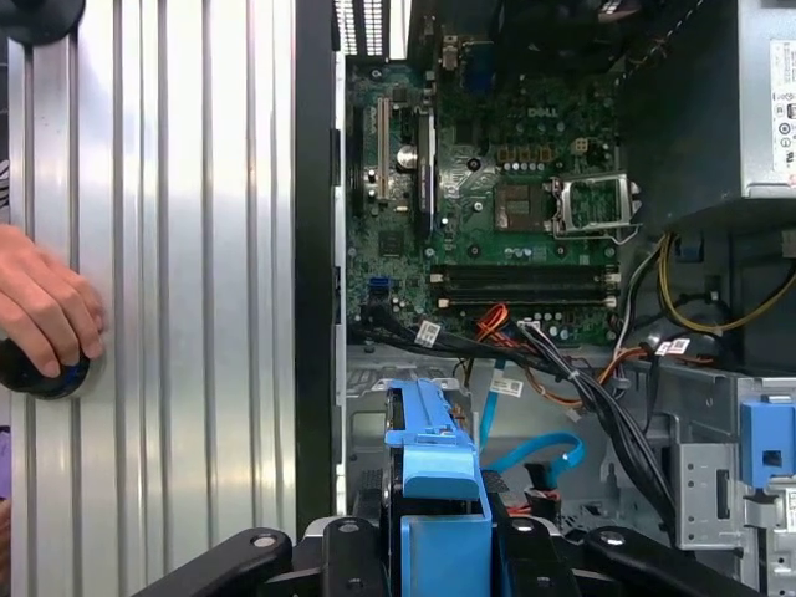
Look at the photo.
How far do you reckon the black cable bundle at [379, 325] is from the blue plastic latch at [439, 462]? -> 0.257 m.
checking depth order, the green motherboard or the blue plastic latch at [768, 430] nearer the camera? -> The blue plastic latch.
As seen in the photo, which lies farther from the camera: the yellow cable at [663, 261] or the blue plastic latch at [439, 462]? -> The yellow cable.
